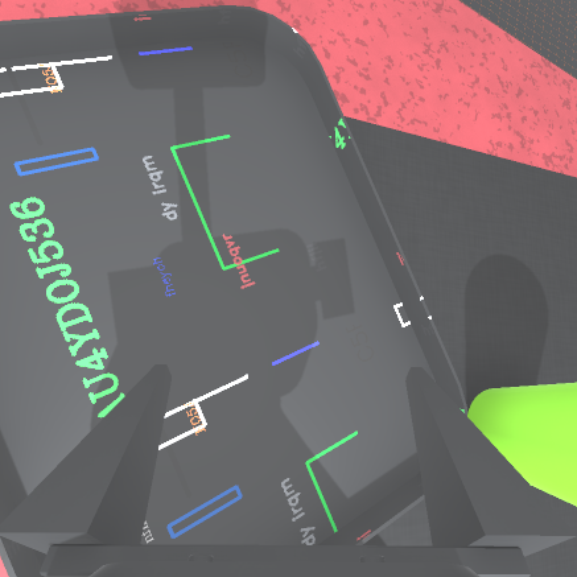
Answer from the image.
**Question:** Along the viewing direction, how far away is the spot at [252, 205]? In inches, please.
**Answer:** Approximately 8.4 in.

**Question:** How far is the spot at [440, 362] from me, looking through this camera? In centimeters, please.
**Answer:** Approximately 21.5 cm.

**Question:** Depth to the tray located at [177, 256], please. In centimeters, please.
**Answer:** Approximately 19.3 cm.

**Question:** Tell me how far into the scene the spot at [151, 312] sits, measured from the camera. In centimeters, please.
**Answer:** Approximately 18.2 cm.

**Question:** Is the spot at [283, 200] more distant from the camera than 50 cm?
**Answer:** No.

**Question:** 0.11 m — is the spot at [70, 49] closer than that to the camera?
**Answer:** No.

